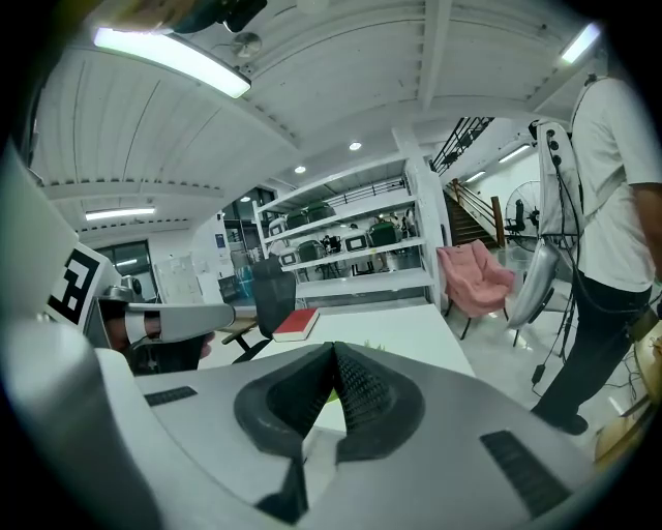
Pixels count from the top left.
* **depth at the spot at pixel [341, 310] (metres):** 2.3
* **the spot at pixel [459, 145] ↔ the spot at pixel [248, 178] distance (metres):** 6.3
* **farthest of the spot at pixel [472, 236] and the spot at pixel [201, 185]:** spot at pixel [472, 236]
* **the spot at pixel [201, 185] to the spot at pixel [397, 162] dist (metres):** 3.3
